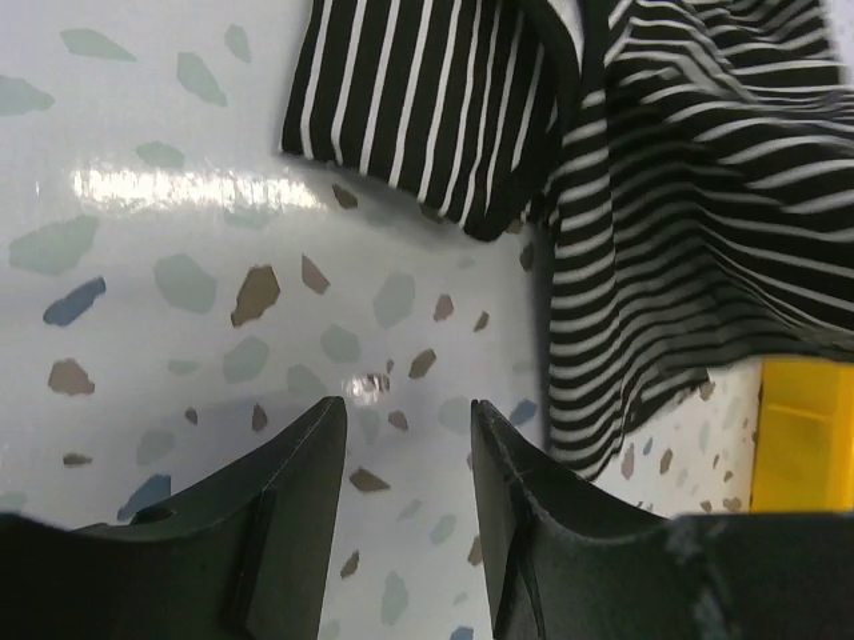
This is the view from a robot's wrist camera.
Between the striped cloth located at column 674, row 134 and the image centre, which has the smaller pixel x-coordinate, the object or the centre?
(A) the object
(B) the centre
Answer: B
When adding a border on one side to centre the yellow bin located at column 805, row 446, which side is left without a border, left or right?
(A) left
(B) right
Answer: A
